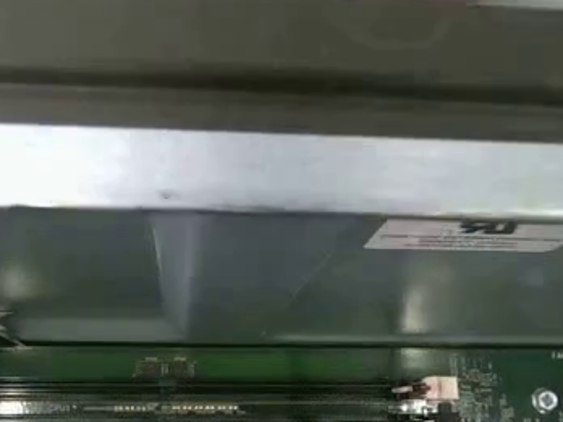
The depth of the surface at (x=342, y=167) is 5.2 cm.
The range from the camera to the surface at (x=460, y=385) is 20.2 cm.
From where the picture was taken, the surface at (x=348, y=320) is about 16.6 cm away.
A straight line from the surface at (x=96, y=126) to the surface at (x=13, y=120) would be 0.6 cm long.
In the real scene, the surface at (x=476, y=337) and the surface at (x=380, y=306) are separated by 5.9 cm, point to point.
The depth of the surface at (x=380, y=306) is 14.8 cm.
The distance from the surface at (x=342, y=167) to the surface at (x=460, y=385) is 16.9 cm.
